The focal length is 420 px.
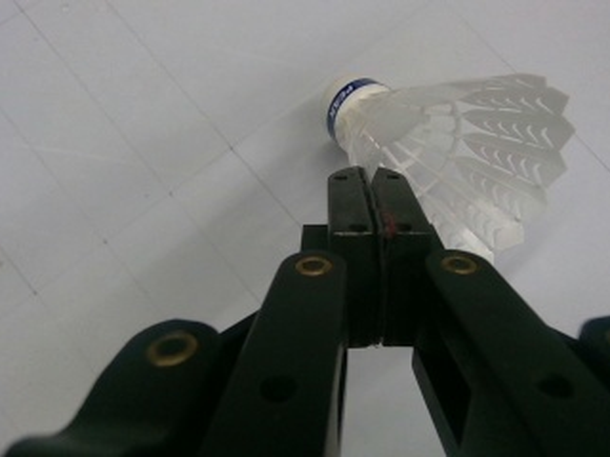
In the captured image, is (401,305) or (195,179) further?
(195,179)

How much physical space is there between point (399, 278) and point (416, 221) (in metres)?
0.014

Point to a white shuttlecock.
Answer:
(452,143)

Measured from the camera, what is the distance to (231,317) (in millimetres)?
193

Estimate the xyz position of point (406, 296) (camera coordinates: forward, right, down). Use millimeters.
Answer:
(89, 22, 15)

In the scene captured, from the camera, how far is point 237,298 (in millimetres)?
198

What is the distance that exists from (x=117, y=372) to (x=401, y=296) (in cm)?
5.6

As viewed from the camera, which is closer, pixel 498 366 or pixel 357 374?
pixel 498 366

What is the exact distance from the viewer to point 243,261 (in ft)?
0.674

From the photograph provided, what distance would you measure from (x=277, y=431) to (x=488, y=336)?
3.4 cm

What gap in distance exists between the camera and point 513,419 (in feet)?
0.160

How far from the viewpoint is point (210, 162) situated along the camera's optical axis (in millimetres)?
221

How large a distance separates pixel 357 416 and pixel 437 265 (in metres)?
0.139

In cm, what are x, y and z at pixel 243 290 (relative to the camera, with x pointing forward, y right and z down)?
(20.0, -2.9, 2.9)

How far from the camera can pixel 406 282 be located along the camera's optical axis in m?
0.088

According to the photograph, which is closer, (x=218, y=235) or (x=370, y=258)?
(x=370, y=258)

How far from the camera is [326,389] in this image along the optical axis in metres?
0.054

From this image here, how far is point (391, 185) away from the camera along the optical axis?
115 mm
